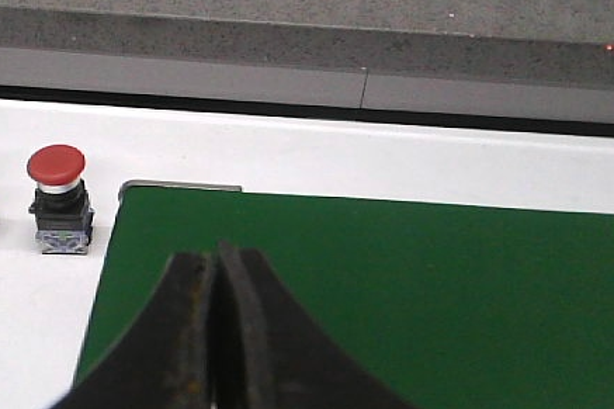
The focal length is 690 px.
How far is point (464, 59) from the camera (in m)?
0.582
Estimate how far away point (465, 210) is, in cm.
43.8
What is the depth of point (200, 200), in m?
0.442
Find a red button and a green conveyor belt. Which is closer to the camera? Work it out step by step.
Red button: at (56, 165), depth ≈ 46.0 cm
Green conveyor belt: at (496, 315), depth ≈ 37.4 cm
Compare the depths: 37.4 < 46.0
Closer: green conveyor belt
